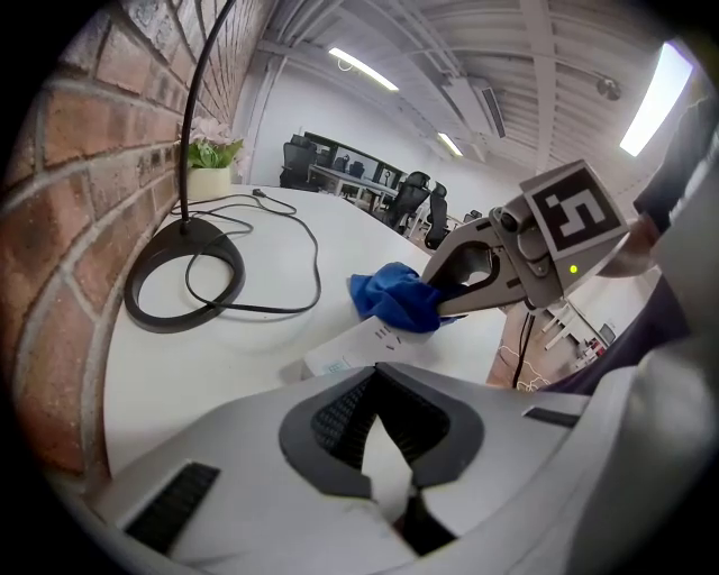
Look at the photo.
Ranking the spot at pixel 400,209 and the spot at pixel 309,263 by depth, the farther comes out as the spot at pixel 400,209.
Relative to the camera, the spot at pixel 292,184 sits at a depth of 8 ft.
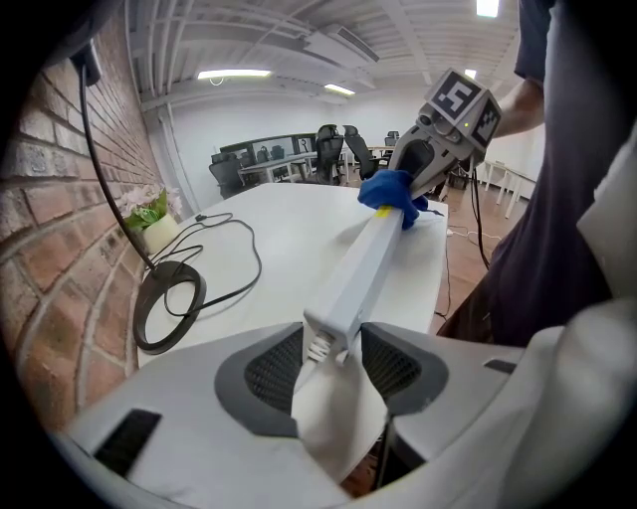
Ranking the spot at pixel 226,240 and the spot at pixel 390,196 by depth, the farther comes out as the spot at pixel 226,240.
Relative to the camera, the spot at pixel 276,132 sits at a depth of 11 ft.
